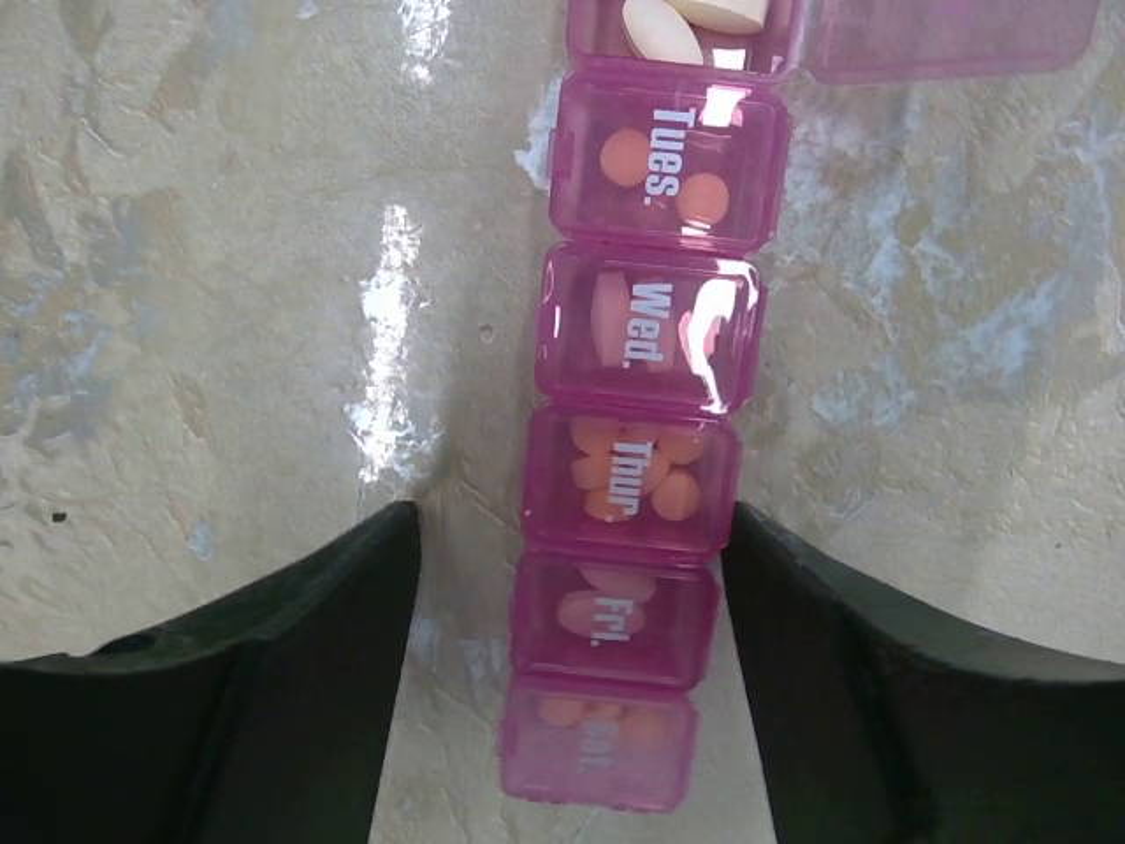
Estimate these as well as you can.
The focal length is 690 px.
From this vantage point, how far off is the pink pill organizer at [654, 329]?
about 12.3 cm
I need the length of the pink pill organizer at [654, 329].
about 4.0 cm
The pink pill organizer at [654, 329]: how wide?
about 2.8 cm
